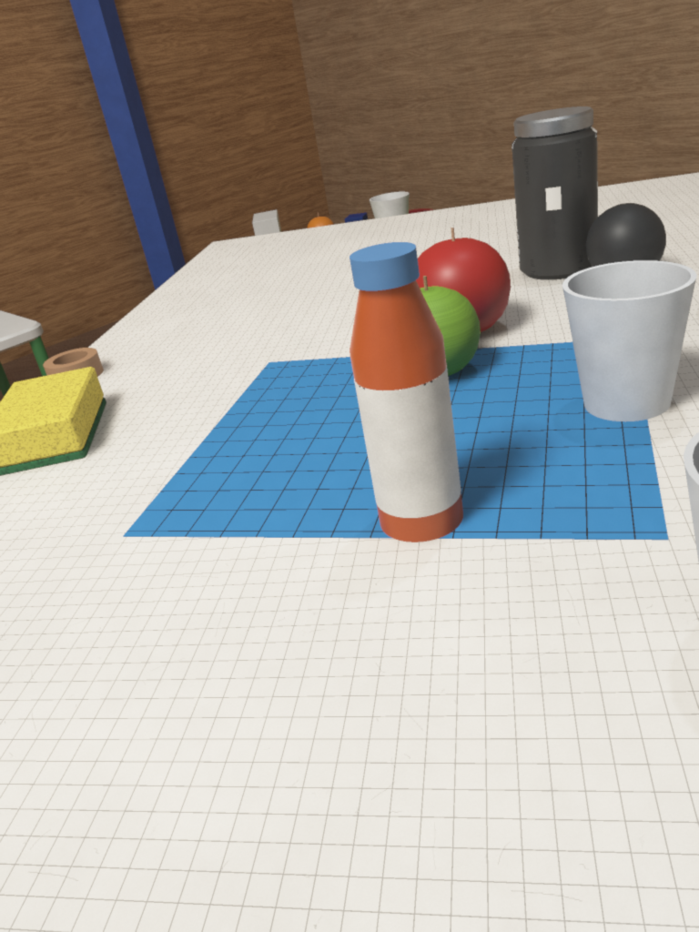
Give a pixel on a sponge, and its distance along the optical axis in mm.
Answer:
[49, 420], 535 mm

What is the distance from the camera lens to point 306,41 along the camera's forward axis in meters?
3.649

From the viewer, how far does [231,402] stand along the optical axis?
1.952ft

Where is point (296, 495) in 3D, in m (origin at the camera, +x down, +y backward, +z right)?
(0.017, -0.452, -0.031)

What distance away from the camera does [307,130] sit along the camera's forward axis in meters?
3.842

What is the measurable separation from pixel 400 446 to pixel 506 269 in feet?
0.978

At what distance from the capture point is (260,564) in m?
0.397

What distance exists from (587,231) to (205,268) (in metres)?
0.514

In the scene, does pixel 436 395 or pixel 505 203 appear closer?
pixel 436 395

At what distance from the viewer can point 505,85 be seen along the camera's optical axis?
300.7cm

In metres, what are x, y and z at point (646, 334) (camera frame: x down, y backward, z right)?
(-0.073, -0.427, 0.166)

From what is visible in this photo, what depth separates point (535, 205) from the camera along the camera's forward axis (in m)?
0.694

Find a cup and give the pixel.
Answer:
(629, 335)

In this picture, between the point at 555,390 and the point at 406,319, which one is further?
the point at 555,390

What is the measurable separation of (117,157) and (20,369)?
958 mm

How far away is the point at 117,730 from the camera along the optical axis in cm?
31.2

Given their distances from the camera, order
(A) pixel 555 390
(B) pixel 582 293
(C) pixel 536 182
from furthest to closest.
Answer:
(C) pixel 536 182
(A) pixel 555 390
(B) pixel 582 293

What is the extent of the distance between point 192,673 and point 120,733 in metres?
0.038

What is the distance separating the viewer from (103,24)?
2897 millimetres
